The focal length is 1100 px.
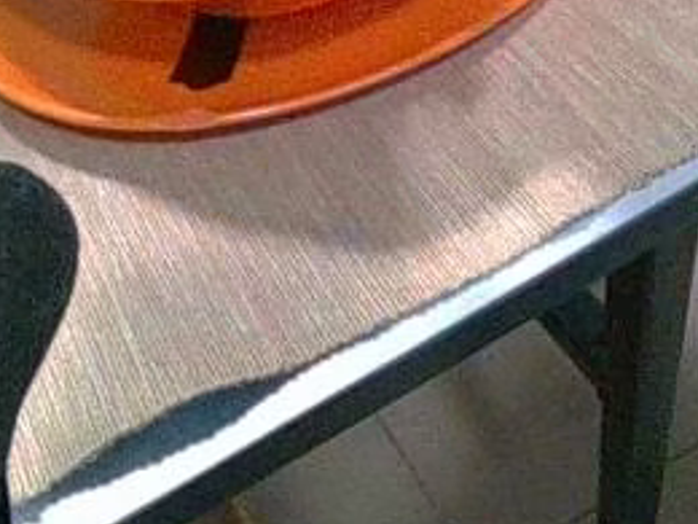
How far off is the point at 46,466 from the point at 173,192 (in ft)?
0.224

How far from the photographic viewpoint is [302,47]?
0.270m

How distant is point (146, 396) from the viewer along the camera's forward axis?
0.230 meters

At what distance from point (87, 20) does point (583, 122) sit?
129mm

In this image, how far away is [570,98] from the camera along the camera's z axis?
10.23 inches

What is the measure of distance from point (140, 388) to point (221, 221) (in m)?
0.043

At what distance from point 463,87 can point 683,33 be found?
56 millimetres

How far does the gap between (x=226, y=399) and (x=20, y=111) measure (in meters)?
0.103

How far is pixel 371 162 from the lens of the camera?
0.256m

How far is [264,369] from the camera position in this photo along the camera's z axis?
229mm

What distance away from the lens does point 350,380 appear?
22.8 cm

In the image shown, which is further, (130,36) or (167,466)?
(130,36)

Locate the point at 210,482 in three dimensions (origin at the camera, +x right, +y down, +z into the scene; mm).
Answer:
(-27, 43, 224)

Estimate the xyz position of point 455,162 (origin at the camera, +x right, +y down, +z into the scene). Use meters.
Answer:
(0.024, -0.023, 0.253)

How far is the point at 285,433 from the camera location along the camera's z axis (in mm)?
227

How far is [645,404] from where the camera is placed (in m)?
0.480

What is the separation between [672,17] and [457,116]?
0.203 feet

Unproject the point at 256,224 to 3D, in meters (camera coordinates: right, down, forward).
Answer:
(-0.021, -0.009, 0.250)

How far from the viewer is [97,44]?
10.83 inches
